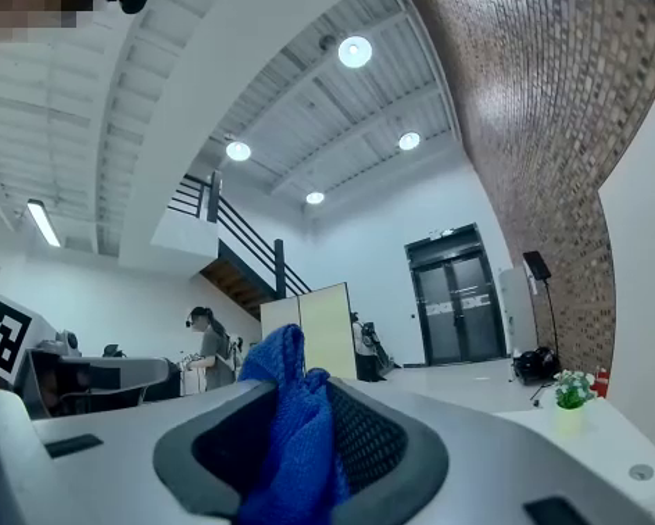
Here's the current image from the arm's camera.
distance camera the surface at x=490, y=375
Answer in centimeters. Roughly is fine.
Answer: About 300 cm.
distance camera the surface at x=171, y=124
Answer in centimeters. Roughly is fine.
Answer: About 100 cm.
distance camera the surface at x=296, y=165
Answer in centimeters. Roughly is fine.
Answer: About 601 cm.
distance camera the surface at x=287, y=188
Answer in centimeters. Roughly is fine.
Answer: About 677 cm.
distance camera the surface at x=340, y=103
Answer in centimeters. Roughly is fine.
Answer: About 432 cm.
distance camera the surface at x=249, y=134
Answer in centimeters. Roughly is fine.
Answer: About 443 cm.
